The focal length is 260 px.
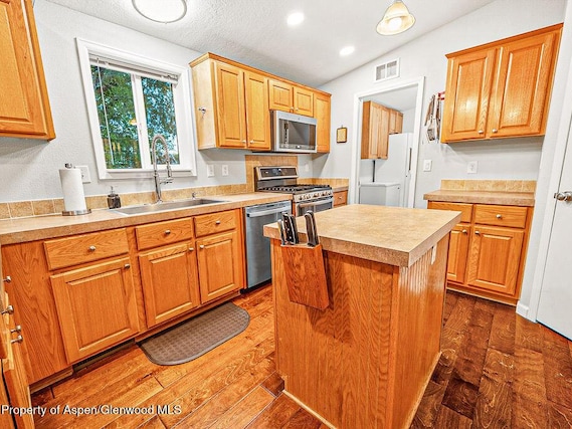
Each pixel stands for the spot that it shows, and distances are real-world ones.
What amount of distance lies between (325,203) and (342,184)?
0.81m

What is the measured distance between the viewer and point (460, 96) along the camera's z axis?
8.03 feet

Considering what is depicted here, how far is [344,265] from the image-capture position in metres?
0.98

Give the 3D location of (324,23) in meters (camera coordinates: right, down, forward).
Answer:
(0.35, -1.77, 2.39)

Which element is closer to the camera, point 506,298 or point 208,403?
point 208,403

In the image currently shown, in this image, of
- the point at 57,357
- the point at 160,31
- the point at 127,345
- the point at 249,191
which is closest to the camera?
the point at 57,357

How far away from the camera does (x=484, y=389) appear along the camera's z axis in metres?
1.38

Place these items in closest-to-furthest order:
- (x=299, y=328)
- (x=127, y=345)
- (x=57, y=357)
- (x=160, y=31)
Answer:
1. (x=299, y=328)
2. (x=57, y=357)
3. (x=127, y=345)
4. (x=160, y=31)

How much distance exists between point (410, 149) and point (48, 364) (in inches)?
207

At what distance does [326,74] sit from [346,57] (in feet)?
1.41

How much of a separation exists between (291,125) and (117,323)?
2496mm

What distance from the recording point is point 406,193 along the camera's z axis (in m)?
4.83

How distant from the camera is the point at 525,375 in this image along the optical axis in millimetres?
1469

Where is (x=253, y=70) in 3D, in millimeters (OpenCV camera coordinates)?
(-330, -1458, 2601)

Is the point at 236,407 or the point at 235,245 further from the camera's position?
the point at 235,245

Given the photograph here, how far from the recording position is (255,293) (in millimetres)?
2468

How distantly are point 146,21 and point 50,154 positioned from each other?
123 cm

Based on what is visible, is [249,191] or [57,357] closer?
[57,357]

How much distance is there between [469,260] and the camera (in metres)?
2.31

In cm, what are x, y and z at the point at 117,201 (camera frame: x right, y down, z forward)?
(-131, -10, 195)

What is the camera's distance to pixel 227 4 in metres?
1.92

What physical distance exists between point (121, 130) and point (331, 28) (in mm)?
2143

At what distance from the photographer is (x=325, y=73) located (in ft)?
11.3
